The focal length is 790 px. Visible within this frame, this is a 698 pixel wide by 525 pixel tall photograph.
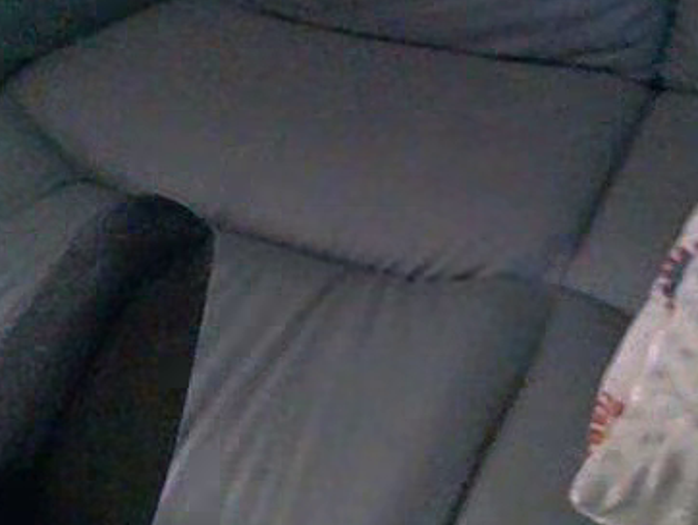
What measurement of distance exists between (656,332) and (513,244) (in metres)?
0.161

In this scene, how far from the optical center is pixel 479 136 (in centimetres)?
63.8

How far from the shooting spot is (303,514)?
0.419m

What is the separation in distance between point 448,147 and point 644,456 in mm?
339

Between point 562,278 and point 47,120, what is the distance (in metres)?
0.468

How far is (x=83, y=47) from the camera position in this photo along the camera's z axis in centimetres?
79.4

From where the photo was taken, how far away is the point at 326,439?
43.9cm

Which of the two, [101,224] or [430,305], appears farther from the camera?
[430,305]

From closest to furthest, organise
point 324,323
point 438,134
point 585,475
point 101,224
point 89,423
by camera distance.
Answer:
point 89,423, point 101,224, point 585,475, point 324,323, point 438,134

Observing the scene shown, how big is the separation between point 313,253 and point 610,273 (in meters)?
0.209

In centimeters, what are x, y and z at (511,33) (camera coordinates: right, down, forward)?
(15.6, -21.9, 72.4)

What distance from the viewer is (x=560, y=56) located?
2.353 ft

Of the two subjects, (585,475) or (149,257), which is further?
(585,475)

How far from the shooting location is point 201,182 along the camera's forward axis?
2.055ft

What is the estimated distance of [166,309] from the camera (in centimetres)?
8.7

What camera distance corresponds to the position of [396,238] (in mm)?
561

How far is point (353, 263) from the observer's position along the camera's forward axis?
55.3cm

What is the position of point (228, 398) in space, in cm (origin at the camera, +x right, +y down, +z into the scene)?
(-6.9, 7.8, 46.9)

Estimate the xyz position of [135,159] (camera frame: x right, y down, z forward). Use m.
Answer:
(-0.174, -0.086, 0.654)

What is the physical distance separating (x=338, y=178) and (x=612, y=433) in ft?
1.036

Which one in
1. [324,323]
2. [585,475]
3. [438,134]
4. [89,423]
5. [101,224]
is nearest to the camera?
[89,423]

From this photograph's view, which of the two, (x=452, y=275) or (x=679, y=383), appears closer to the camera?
(x=679, y=383)

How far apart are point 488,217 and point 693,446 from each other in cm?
26.2
